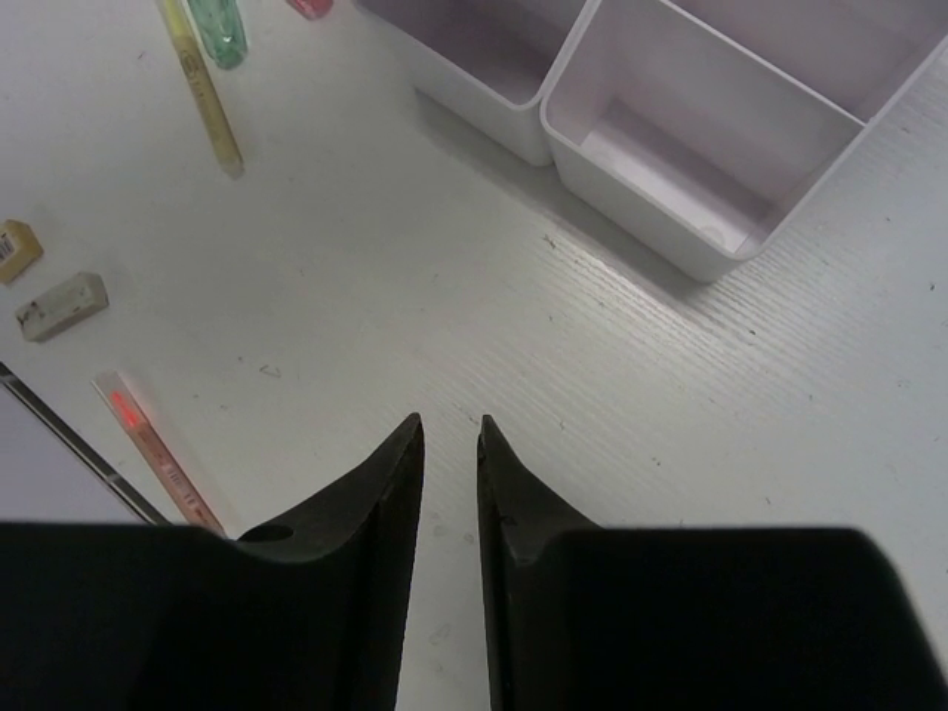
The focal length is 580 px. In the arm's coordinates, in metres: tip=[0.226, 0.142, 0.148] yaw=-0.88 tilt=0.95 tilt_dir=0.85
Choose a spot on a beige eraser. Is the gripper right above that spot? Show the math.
Beige eraser: pixel (21, 248)
Where the gripper would land: (524, 411)
Gap right in the picture ≈ -0.296 m
Gap up in the picture ≈ 0.092 m
Picture right, in the arm's axes = (cos(yaw), sin(yaw)) = (cos(-0.88), sin(-0.88)) = (0.637, -0.771)
Picture up, in the arm's axes = (-sin(yaw), cos(yaw)) = (0.771, 0.637)
Move = gap right · picture right + gap up · picture up = -0.296 · (0.637, -0.771) + 0.092 · (0.771, 0.637) = (-0.118, 0.287) m
Goal = tip + move = (0.226, 0.142) + (-0.118, 0.287) = (0.108, 0.429) m
Length of the move = √((-0.118)² + 0.287²) = 0.310 m
Lined up (within 0.02 m)? 0.310 ≥ 0.02, so no
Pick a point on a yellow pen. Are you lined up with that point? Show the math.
Yellow pen: pixel (175, 21)
Where the gripper would land: (524, 411)
Gap right in the picture ≈ -0.194 m
Gap up in the picture ≈ 0.215 m
Picture right, in the arm's axes = (cos(yaw), sin(yaw)) = (cos(-0.88), sin(-0.88)) = (0.637, -0.771)
Picture up, in the arm's axes = (-sin(yaw), cos(yaw)) = (0.771, 0.637)
Move = gap right · picture right + gap up · picture up = -0.194 · (0.637, -0.771) + 0.215 · (0.771, 0.637) = (0.042, 0.287) m
Goal = tip + move = (0.226, 0.142) + (0.042, 0.287) = (0.268, 0.429) m
Length of the move = √(0.042² + 0.287²) = 0.290 m
Lined up (within 0.02 m)? 0.290 ≥ 0.02, so no
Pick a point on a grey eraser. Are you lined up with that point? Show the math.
Grey eraser: pixel (80, 296)
Where the gripper would land: (524, 411)
Gap right in the picture ≈ -0.254 m
Gap up in the picture ≈ 0.062 m
Picture right, in the arm's axes = (cos(yaw), sin(yaw)) = (cos(-0.88), sin(-0.88)) = (0.637, -0.771)
Picture up, in the arm's axes = (-sin(yaw), cos(yaw)) = (0.771, 0.637)
Move = gap right · picture right + gap up · picture up = -0.254 · (0.637, -0.771) + 0.062 · (0.771, 0.637) = (-0.114, 0.235) m
Goal = tip + move = (0.226, 0.142) + (-0.114, 0.235) = (0.112, 0.377) m
Length of the move = √((-0.114)² + 0.235²) = 0.261 m
Lined up (within 0.02 m)? 0.261 ≥ 0.02, so no
